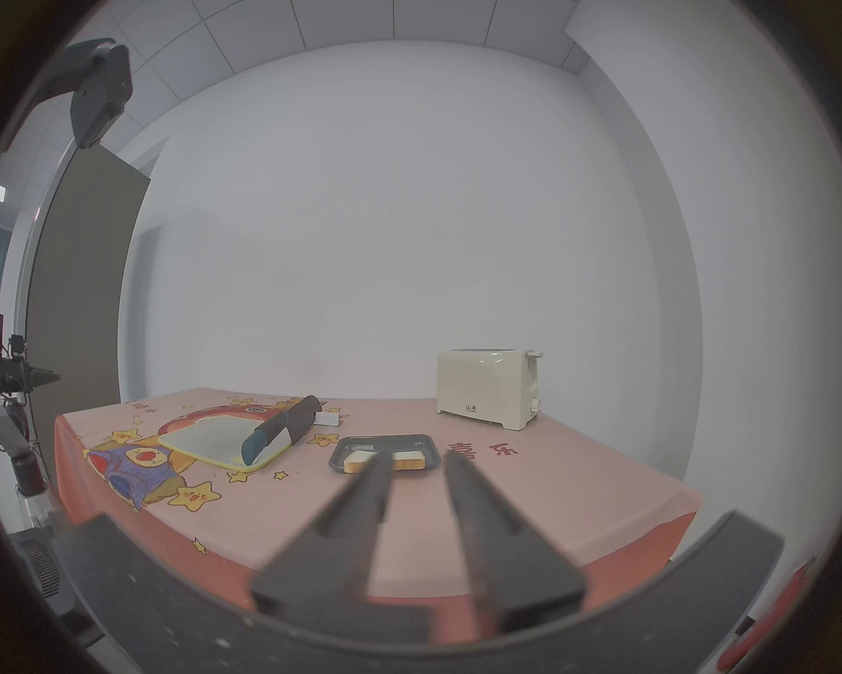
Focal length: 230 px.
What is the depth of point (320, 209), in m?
0.718
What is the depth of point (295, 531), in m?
0.158
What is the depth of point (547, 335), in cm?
73.7
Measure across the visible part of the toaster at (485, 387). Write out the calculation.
Real span ~ 23.7 cm
Endpoints: (436, 384), (538, 391)
Span in the image = sqrt((538 - 436)**2 + (391 - 384)**2) = 102 px
